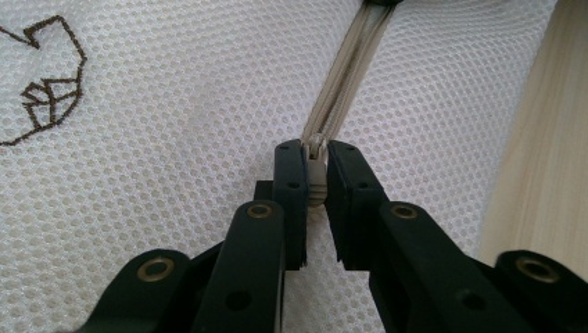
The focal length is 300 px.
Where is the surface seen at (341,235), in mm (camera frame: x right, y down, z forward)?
(13, 18, 81)

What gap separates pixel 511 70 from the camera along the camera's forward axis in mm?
154

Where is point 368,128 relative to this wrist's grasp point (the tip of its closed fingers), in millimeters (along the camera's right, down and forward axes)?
(22, -19, 20)

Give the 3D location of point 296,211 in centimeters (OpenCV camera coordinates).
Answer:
(0.0, 1.1, 7.7)

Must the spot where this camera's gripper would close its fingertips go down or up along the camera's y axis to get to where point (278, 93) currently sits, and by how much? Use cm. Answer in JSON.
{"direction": "up", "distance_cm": 3.4}

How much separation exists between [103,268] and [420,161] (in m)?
0.13

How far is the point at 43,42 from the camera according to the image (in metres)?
0.12

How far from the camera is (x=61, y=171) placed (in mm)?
110

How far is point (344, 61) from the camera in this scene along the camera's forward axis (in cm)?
14.2

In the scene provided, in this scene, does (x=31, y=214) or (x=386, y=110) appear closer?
(x=31, y=214)

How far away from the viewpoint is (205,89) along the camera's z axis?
12.7cm

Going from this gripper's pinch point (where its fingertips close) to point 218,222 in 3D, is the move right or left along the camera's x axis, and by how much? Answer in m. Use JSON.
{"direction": "left", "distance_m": 0.039}

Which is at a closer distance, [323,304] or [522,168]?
[323,304]

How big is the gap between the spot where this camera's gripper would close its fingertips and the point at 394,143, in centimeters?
4.1

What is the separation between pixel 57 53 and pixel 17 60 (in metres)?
0.01

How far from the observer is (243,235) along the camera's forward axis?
6.5 cm

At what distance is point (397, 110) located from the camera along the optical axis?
135 millimetres

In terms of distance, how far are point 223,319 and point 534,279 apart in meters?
0.06

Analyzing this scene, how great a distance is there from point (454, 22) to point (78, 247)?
19.9 centimetres

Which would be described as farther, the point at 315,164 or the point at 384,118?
the point at 384,118

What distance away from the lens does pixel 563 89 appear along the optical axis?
16.3 centimetres

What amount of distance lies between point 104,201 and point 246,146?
0.184 ft

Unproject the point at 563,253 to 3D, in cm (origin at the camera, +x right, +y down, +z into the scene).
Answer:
(12.4, 4.0, 13.7)

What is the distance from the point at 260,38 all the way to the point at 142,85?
2.17 inches

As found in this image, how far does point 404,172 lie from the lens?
130 millimetres
